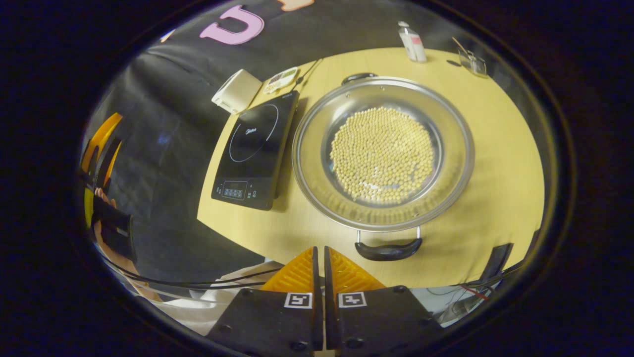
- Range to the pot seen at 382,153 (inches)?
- roughly 9.4 inches
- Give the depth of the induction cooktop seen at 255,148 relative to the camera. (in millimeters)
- roughly 339 millimeters
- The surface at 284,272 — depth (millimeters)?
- roughly 93 millimeters
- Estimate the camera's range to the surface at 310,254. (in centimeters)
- roughly 12.1 centimeters
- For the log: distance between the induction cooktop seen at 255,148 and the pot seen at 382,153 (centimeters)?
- roughly 27.1 centimeters
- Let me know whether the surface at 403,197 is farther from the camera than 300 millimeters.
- no
